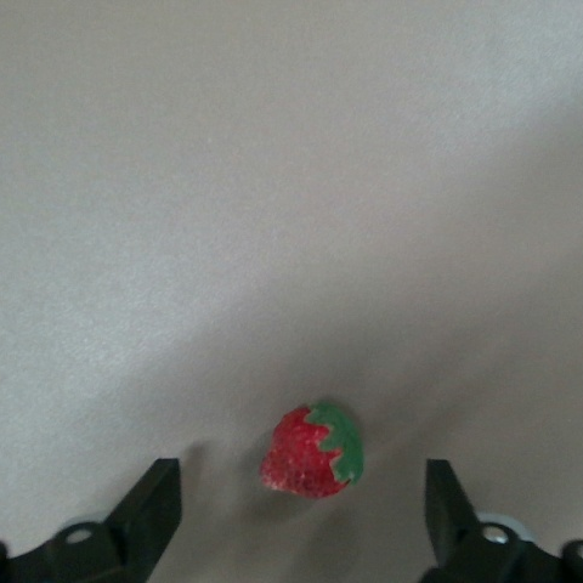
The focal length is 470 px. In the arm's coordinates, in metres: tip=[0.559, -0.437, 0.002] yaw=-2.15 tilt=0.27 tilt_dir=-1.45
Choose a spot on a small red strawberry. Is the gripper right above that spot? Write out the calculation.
Small red strawberry: at (313, 458)
Going straight down, the gripper lands at: (303, 474)
Error right in the image ≈ 0.002 m
Error up in the image ≈ 0.008 m
Image right, in the arm's axes = (cos(yaw), sin(yaw)) = (cos(-2.15), sin(-2.15)) = (-0.547, -0.837)
Image up, in the arm's axes = (-sin(yaw), cos(yaw)) = (0.837, -0.547)
Move = error right × image right + error up × image up = 0.002 × (-0.547, -0.837) + 0.008 × (0.837, -0.547) = (0.006, -0.006) m
Target = tip + move = (0.559, -0.437) + (0.006, -0.006) = (0.565, -0.443) m
Distance to move = √(0.006² + (-0.006)²) = 0.008 m
Lined up (within 0.02 m)? 0.008 < 0.02, so yes
